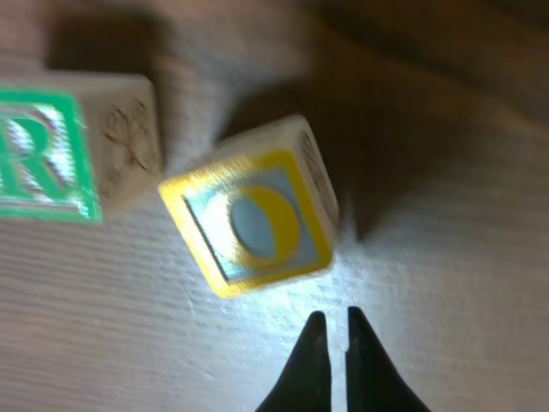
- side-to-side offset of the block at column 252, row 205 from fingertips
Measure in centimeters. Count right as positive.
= -1.5
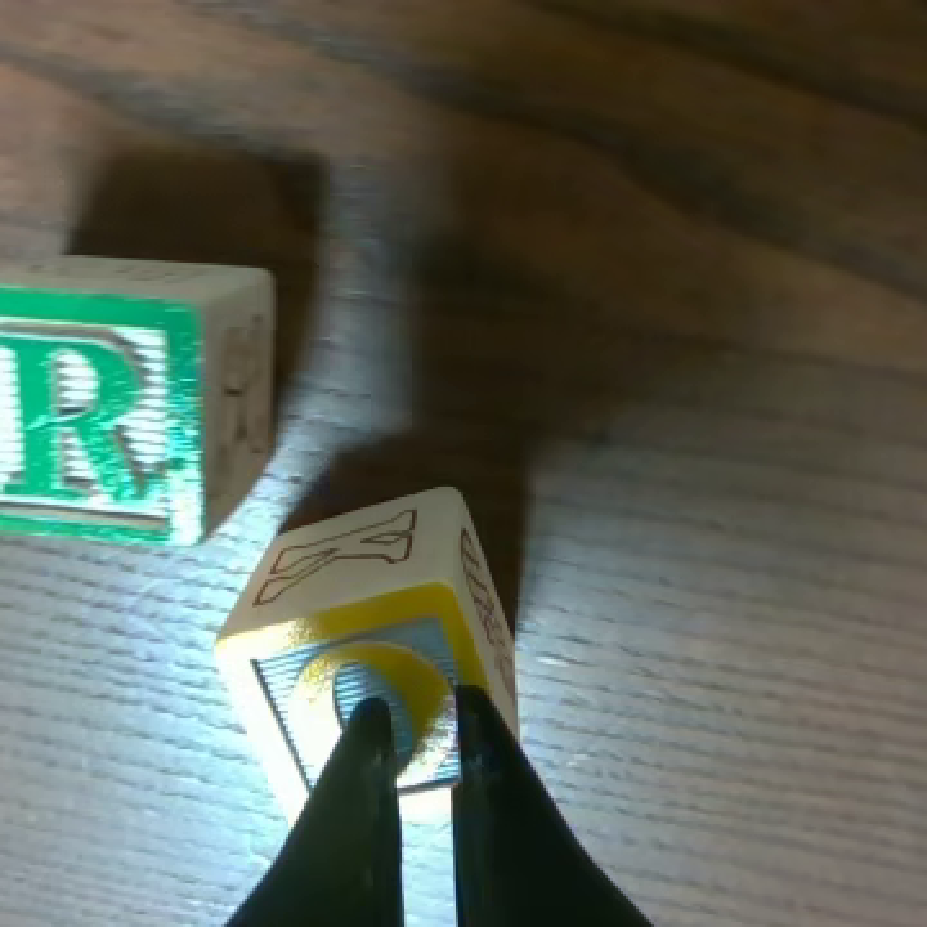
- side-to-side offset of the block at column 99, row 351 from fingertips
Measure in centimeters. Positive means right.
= -3.1
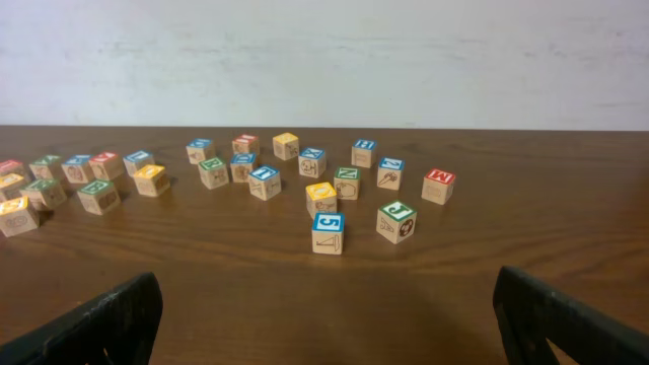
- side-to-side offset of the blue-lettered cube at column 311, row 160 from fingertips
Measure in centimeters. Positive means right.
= -1.6
